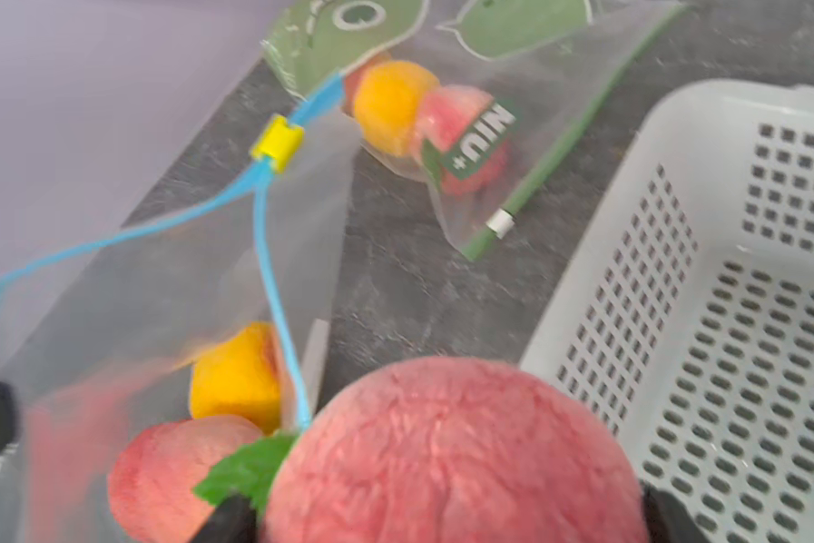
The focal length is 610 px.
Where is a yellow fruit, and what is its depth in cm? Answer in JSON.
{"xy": [393, 87], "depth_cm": 47.2}
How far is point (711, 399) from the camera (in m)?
0.346
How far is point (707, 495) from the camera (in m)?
0.321
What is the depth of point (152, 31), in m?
0.627
